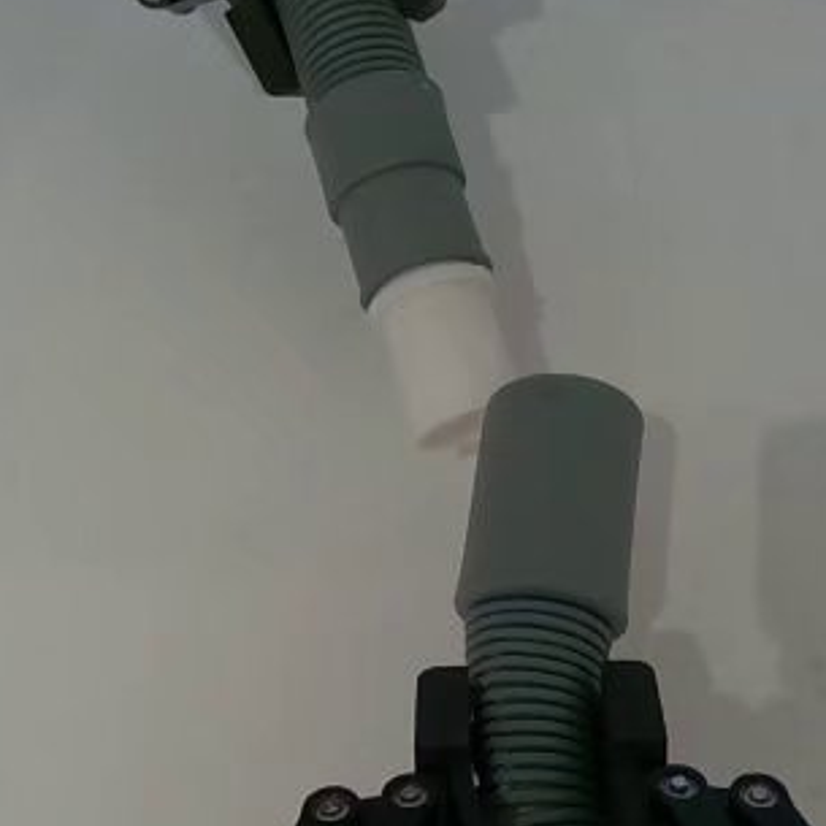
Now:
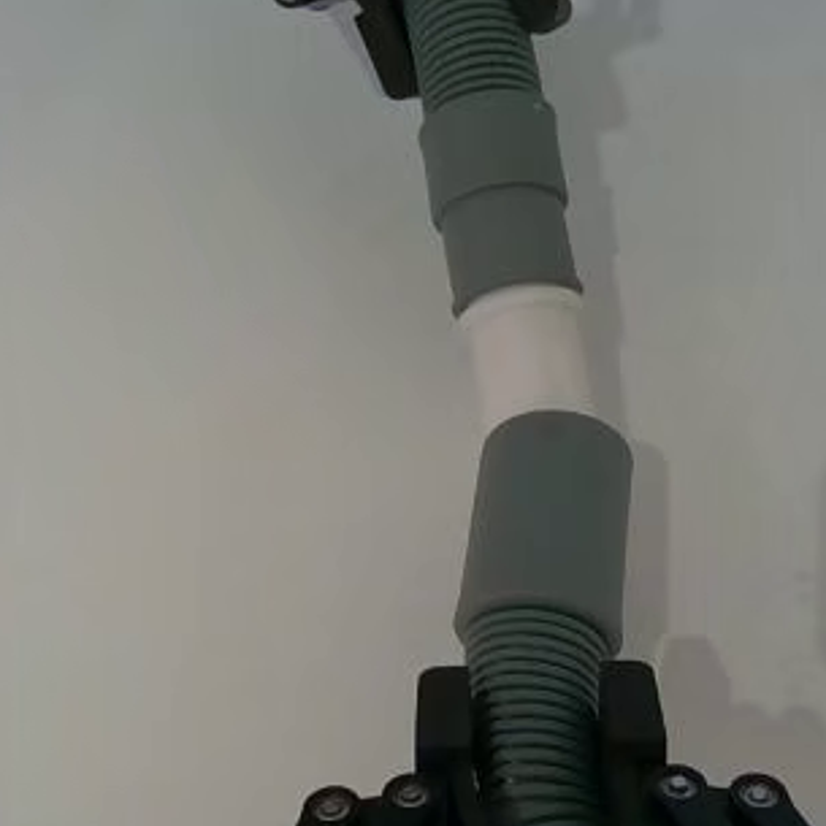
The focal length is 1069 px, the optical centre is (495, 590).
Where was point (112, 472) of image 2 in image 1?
[68, 587]
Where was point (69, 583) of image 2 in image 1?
[27, 714]
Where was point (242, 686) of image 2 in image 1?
[224, 822]
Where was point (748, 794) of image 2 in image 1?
on the gripper
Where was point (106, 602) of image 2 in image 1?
[70, 734]
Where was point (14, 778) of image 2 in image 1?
out of view
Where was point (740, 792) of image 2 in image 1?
on the gripper
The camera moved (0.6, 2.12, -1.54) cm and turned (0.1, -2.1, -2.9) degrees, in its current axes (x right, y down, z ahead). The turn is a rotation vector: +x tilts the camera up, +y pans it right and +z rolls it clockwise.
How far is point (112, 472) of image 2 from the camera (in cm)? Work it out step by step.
Same point in image 1: (68, 587)
Lens distortion: small
Corrected for the turn = (68, 587) rotated by (-0.1, 2.1, 2.9) degrees = (113, 569)
Parallax in y = 569 - 472 = 97 px
Pixels from centre = 569 - 590 = -21 px
Depth = (focal length * move down - pixels from centre * move ahead) / parallax = (1069 * 2.12 - (-21) * (-1.54)) / 97 = (2266.28 - 32.34) / 97 = 2233.94 / 97 = 23.0 cm
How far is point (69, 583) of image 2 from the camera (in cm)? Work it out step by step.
Same point in image 1: (27, 714)
Lens distortion: small
Corrected for the turn = (27, 714) rotated by (-0.1, 2.1, 2.9) degrees = (67, 691)
Parallax in y = 691 - 583 = 108 px
Pixels from centre = 691 - 590 = 101 px
Depth = (focal length * move down - pixels from centre * move ahead) / parallax = (1069 * 2.12 - 101 * (-1.54)) / 108 = (2266.28 - (-155.54)) / 108 = 2421.82 / 108 = 22.4 cm
